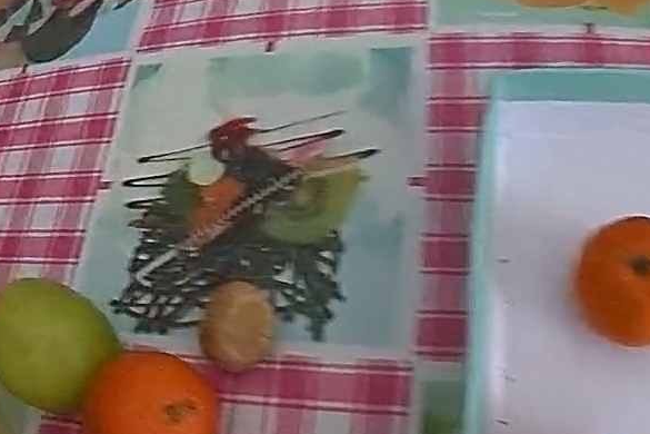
Moving sideways at a steady speed, the orange at [150, 413] would exit the picture quickest by heading which way, left or right? -> left
If air were blown at the orange at [150, 413] from the outside inward toward the photo's middle, which way would the orange at [150, 413] be pushed, left or right? -> right
